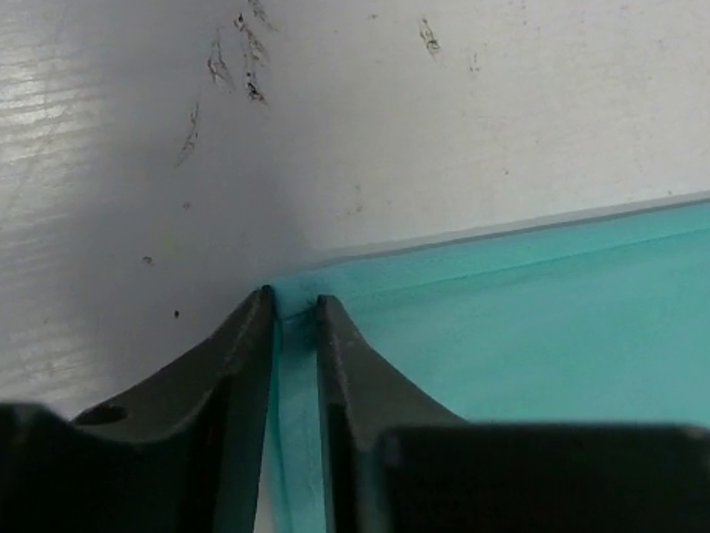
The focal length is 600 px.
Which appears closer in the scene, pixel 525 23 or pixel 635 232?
pixel 525 23

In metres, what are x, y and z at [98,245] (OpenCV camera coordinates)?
(-0.060, -0.005, 0.136)

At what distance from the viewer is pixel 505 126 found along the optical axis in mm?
163

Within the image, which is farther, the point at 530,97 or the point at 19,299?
the point at 530,97

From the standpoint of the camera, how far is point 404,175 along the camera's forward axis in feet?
0.517

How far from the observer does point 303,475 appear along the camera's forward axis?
0.570 feet

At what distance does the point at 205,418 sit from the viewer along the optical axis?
74 mm

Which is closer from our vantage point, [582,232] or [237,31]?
[237,31]

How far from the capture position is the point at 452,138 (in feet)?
0.521

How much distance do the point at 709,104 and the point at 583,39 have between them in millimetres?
52

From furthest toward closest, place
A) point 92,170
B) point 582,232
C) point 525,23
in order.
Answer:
point 582,232 → point 525,23 → point 92,170

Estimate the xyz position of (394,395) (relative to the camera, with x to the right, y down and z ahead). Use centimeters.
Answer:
(0.5, 1.8, 8.6)

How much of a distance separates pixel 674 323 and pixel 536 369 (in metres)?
0.054

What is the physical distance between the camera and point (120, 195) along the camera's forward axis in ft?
0.441

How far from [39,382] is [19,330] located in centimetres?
1.4

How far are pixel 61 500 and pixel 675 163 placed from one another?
19.5cm

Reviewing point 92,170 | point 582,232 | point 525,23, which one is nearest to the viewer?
point 92,170

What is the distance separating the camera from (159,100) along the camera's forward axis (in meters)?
0.131

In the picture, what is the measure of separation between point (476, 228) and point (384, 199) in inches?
1.17

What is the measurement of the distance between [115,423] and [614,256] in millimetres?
164

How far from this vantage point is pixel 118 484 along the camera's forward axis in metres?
0.048

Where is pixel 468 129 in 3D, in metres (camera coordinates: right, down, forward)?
(0.030, -0.037, 0.160)

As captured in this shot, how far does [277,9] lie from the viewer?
134mm
